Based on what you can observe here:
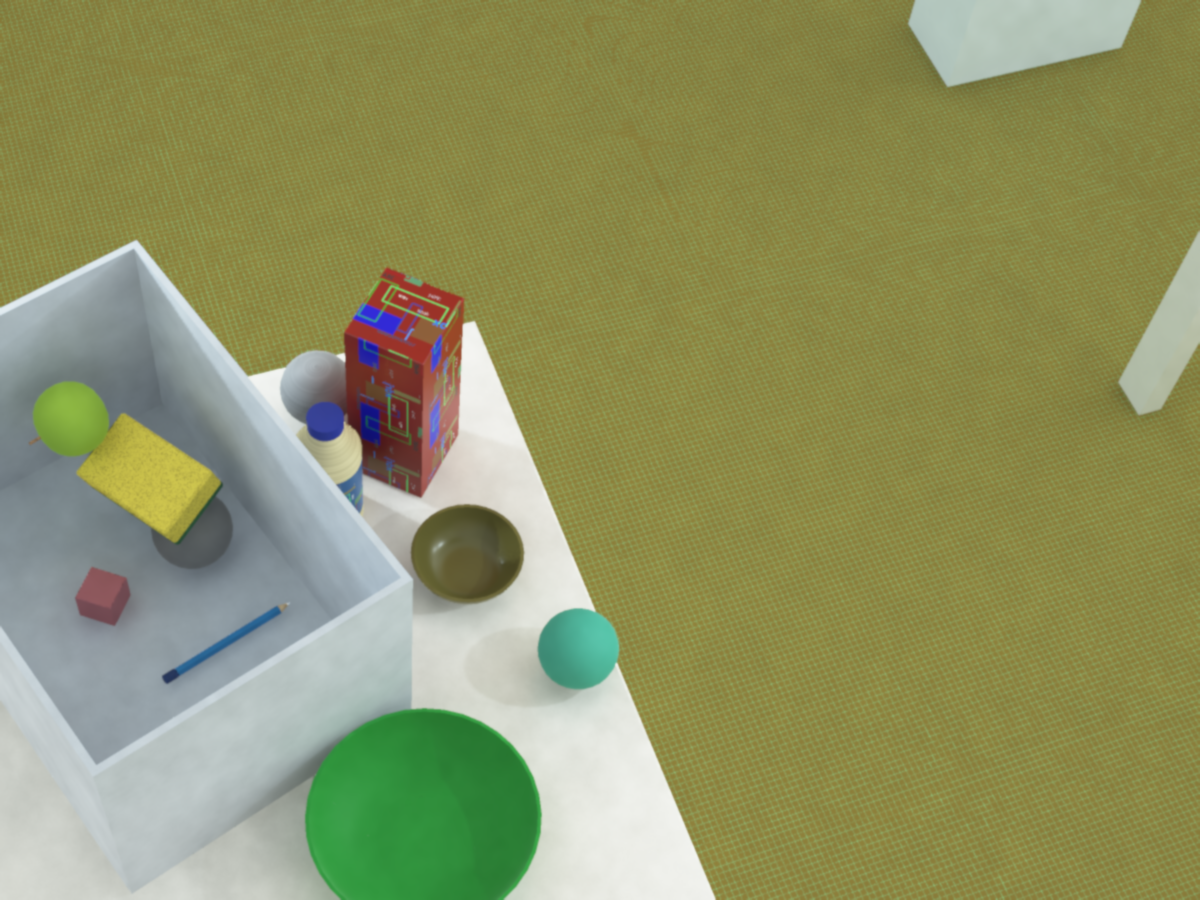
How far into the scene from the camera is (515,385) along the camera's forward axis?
2.87 metres

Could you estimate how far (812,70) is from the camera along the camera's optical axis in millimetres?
3281

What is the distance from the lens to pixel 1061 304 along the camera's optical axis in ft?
9.99

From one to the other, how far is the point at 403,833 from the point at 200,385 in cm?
39.9

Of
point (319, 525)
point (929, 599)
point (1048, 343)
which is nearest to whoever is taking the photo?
point (319, 525)

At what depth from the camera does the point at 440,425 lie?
64.97 inches

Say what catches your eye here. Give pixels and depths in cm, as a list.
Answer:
- bowl (423, 810): 152.5 cm

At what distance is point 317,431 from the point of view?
1.54 m

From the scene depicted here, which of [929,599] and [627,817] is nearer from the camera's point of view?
[627,817]

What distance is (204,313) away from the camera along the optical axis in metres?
2.89

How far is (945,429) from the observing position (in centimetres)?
289.3

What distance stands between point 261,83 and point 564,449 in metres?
0.85

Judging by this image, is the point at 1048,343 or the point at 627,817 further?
the point at 1048,343

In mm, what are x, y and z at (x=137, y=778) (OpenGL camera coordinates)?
(-320, -227, -1335)

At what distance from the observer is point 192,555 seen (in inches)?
62.39

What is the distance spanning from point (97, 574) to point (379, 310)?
1.048ft

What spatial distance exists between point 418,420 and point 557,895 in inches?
15.67

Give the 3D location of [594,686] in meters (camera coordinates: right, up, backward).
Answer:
(-0.005, -0.196, -1.602)
